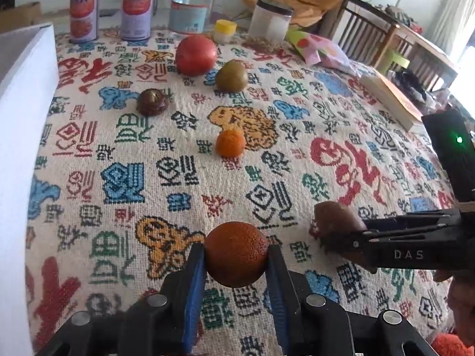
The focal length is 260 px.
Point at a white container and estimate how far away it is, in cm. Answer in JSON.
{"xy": [271, 20], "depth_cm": 47.2}
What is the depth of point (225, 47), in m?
0.494
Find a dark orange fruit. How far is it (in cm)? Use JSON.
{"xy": [236, 254], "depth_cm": 11.2}
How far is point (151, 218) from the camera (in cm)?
22.0
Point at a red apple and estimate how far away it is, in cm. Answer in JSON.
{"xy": [196, 54], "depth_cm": 34.2}
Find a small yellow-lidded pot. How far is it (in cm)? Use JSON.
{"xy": [225, 30], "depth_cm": 48.1}
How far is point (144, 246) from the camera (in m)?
0.203
